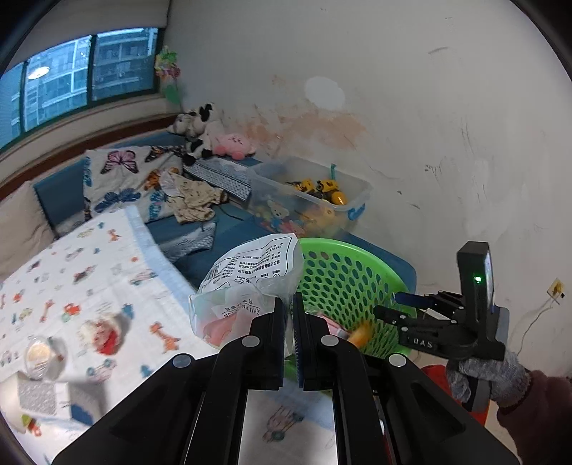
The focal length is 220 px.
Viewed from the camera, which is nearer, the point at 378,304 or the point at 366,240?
the point at 378,304

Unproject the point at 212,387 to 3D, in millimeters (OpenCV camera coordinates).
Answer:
(-21, 42, 52)

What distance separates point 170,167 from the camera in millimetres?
1057

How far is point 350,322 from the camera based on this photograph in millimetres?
451

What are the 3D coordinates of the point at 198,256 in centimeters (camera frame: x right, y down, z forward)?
(-32.2, 4.8, 77.6)

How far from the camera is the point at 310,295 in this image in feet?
1.55

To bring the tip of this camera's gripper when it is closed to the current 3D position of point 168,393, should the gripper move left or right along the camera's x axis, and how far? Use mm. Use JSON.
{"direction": "left", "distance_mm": 34}

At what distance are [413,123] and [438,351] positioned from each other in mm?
796

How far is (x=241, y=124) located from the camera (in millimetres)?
1119

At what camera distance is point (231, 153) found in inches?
43.19

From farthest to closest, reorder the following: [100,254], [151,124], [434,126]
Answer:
1. [151,124]
2. [434,126]
3. [100,254]

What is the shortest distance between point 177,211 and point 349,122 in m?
0.86

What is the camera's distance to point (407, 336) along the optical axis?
0.620ft

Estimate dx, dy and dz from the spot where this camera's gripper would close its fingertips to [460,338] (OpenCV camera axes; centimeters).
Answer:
(16.6, 5.5, 1.3)

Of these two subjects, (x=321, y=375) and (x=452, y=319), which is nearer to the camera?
(x=321, y=375)

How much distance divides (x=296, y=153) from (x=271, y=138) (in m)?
0.17

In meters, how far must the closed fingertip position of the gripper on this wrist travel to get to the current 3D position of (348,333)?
0.36

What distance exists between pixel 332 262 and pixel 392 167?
23.07 inches

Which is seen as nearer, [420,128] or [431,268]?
[420,128]

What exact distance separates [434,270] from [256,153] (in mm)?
1085

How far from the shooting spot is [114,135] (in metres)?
0.99

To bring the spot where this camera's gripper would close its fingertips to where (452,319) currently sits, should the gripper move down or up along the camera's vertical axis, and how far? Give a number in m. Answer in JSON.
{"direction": "down", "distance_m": 0.048}

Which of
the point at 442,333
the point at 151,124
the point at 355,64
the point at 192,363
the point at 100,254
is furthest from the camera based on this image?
the point at 151,124

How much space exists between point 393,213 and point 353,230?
0.713 feet

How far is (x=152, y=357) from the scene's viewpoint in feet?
0.67

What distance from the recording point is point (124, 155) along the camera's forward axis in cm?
84.9

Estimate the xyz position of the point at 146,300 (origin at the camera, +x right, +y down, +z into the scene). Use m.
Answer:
(-0.200, 0.082, 0.266)
